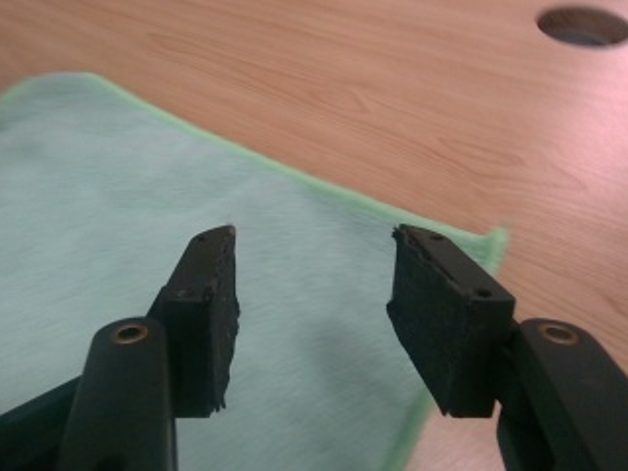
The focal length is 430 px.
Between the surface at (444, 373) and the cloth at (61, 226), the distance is 16 cm.
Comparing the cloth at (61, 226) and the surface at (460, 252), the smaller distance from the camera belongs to the surface at (460, 252).
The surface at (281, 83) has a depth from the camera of 23 cm.
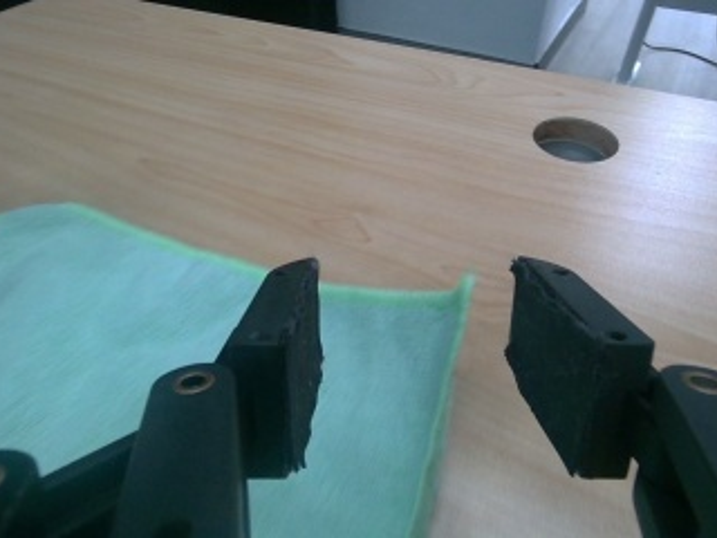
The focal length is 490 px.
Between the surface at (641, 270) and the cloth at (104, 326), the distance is 24 cm.
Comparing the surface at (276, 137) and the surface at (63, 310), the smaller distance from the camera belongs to the surface at (63, 310).
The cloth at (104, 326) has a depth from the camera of 21 cm.
